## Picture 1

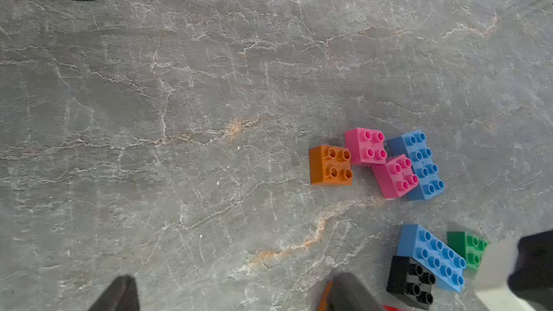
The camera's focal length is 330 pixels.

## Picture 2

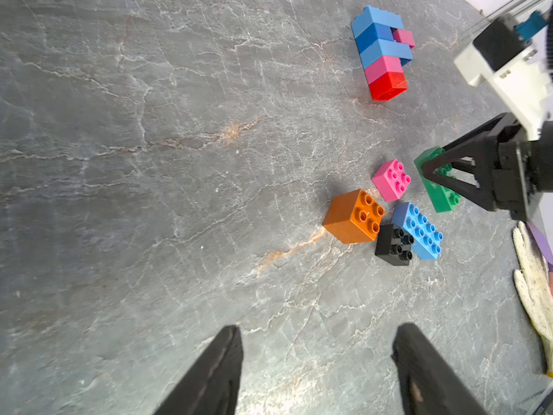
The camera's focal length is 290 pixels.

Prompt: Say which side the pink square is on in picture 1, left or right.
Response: right

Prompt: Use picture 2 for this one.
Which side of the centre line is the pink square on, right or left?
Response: right

